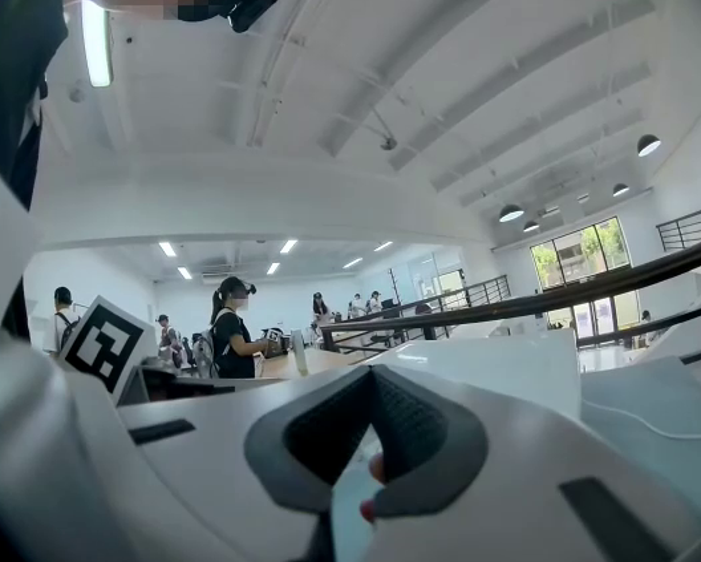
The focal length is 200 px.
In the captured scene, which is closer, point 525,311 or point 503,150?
point 525,311

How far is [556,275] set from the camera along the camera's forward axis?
3.697 meters

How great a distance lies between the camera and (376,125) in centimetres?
252.2

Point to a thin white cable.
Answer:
(672, 436)

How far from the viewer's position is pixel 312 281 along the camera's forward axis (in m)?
5.206

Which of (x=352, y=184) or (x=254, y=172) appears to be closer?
(x=254, y=172)

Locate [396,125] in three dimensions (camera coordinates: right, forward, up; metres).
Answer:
(0.693, 2.673, 2.522)

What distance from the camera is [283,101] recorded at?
1.906 m

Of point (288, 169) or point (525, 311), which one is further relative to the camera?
point (288, 169)

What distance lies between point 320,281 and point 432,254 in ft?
9.796

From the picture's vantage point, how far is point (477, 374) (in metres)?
0.253

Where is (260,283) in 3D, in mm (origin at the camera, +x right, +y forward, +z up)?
(-2211, 4812, -79)

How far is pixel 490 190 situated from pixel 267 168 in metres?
5.215

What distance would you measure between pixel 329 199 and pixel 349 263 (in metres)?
2.425

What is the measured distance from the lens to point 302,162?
2768 millimetres

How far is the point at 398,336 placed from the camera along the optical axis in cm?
326.8

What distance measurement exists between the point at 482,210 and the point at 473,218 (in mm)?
730

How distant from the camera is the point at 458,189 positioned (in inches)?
175.08
